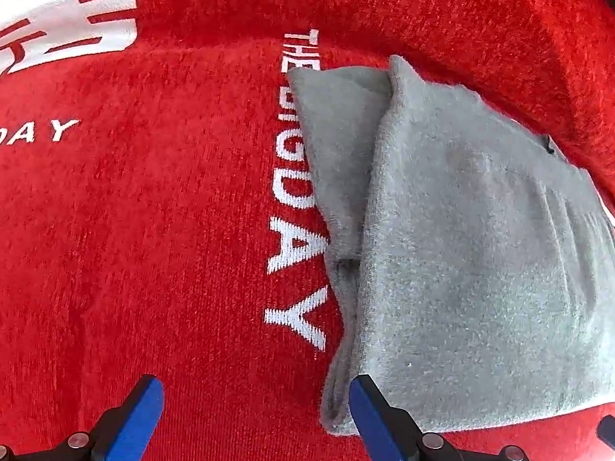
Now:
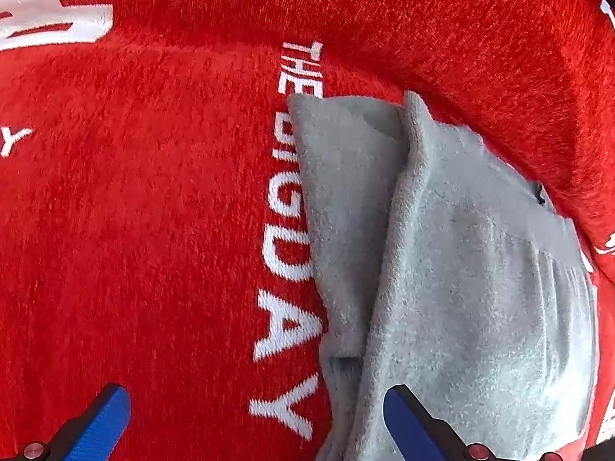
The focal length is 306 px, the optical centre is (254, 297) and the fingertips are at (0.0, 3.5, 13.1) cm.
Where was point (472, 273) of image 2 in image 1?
[470, 197]
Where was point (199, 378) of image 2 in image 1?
[220, 290]
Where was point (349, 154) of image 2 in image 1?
[340, 107]
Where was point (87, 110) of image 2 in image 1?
[124, 102]
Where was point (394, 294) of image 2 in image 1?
[382, 201]
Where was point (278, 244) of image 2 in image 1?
[285, 181]
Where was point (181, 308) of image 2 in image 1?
[205, 236]
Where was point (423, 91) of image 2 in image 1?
[413, 58]
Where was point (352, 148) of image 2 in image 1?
[344, 103]
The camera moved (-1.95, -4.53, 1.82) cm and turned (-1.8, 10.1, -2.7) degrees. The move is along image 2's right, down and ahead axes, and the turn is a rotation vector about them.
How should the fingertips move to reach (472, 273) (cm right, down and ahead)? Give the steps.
In image 1: (470, 197)
Lens distortion: too large to triangulate
Depth by eye ≈ 15.9 cm
Right of the camera ≈ 13.9 cm
Down from the camera ≈ -1.5 cm
Offset = (right, down, depth) - fingertips = (13.9, -1.5, 15.9) - (0.0, 3.5, 13.1) = (13.9, -5.0, 2.8) cm
If I closed now, would that point be between the fingertips? no
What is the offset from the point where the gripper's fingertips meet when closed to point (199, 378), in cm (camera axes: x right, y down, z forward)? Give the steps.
In image 1: (220, 290)
Lens distortion: small
Without the rotation = (220, 290) rotated by (1.8, -10.1, 2.7) degrees = (164, 277)
Disparity in y = 277 - 378 = -101 px
Pixels from centre = 277 - 297 = -20 px
Depth = (focal length * move down - pixels from centre * move ahead) / disparity = (306 * (-4.53) - (-20) * 1.82) / (-101) = (-1386.18 - (-36.4)) / (-101) = -1349.78 / (-101) = 13.4 cm
Right of the camera ≈ -2.5 cm
Down from the camera ≈ 3.7 cm
Offset = (right, down, depth) - fingertips = (-2.5, 3.7, 13.4) - (0.0, 3.5, 13.1) = (-2.5, 0.2, 0.3) cm
If I closed now, would that point be between the fingertips? maybe
